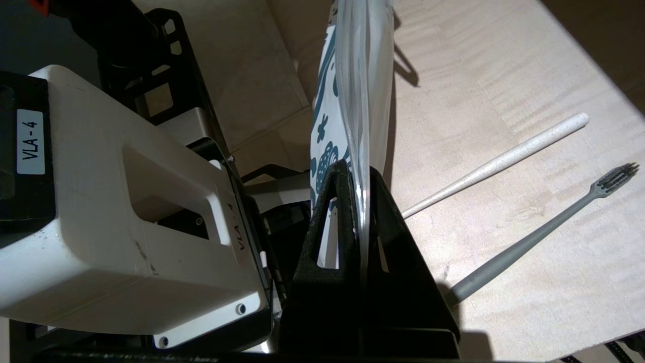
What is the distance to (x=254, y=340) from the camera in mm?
347

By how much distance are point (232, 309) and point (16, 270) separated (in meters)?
0.226

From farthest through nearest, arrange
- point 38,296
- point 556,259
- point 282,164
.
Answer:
1. point 282,164
2. point 556,259
3. point 38,296

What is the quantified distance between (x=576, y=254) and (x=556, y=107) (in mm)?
109

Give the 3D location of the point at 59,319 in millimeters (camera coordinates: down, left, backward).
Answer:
(91, 169, -208)

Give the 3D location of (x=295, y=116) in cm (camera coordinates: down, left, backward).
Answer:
(-22.5, 10.5, -119.9)

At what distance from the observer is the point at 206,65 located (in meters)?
1.413

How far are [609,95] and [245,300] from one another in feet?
1.215

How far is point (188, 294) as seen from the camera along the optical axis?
0.266 metres

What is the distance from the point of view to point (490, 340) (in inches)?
8.22

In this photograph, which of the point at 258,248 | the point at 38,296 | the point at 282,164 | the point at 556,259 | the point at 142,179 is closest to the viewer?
the point at 38,296

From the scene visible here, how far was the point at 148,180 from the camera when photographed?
289mm

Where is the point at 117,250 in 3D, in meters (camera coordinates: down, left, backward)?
(0.041, 0.118, -0.186)

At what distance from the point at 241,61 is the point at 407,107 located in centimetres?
123.2

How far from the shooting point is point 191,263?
25.8cm

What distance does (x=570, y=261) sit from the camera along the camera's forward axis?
0.211 meters

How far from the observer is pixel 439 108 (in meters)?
0.267

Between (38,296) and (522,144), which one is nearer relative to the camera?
(38,296)

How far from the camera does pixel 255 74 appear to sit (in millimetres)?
1313

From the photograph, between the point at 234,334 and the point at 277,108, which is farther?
the point at 277,108

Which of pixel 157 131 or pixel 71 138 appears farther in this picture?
pixel 157 131

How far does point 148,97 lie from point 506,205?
50.2 centimetres

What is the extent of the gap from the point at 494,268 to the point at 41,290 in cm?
26.2
